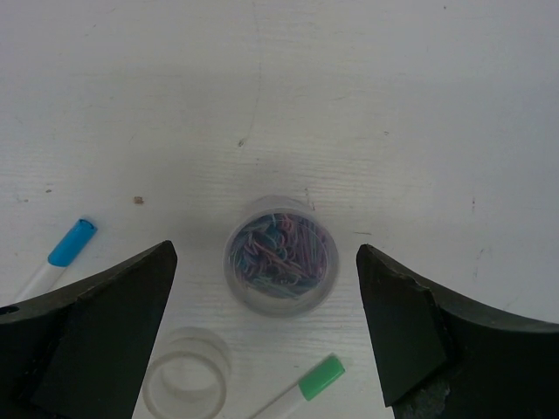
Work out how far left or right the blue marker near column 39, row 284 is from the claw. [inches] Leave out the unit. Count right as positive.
-5.7

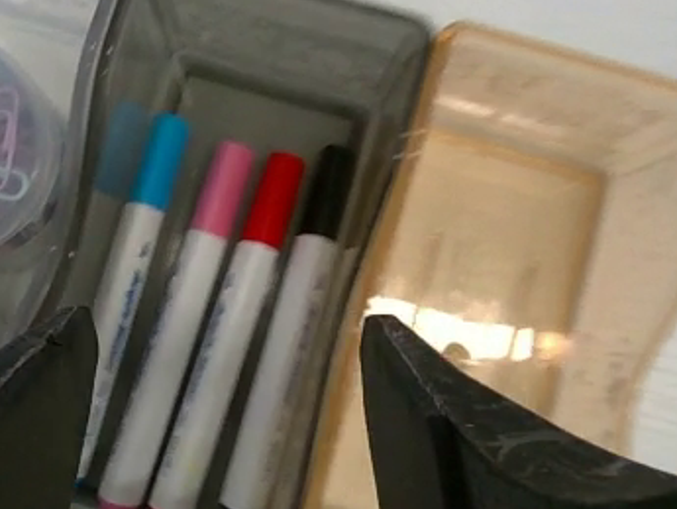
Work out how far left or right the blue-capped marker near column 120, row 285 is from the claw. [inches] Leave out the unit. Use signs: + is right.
-1.4

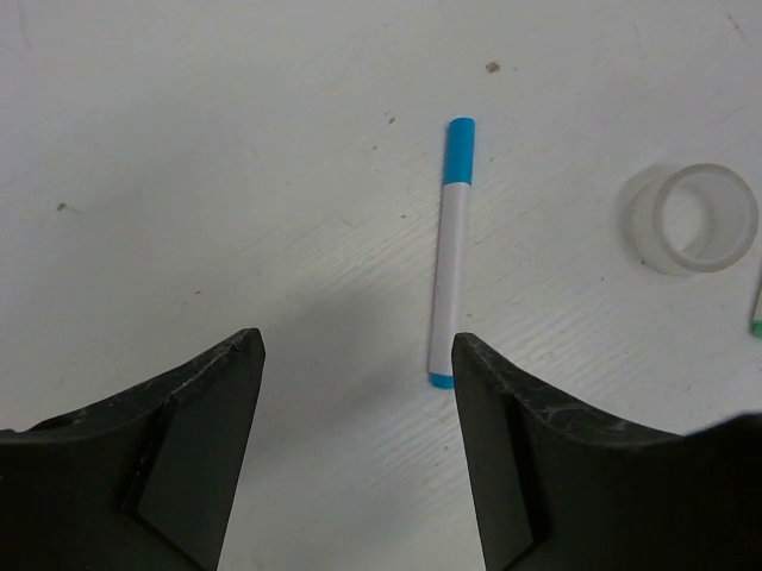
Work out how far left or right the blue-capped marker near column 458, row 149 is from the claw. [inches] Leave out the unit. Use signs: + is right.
+1.7

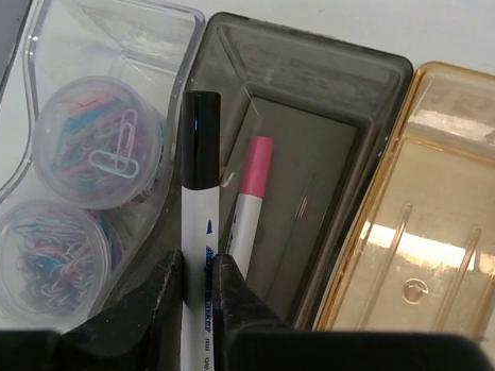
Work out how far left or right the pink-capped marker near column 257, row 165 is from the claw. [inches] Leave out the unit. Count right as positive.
+1.0

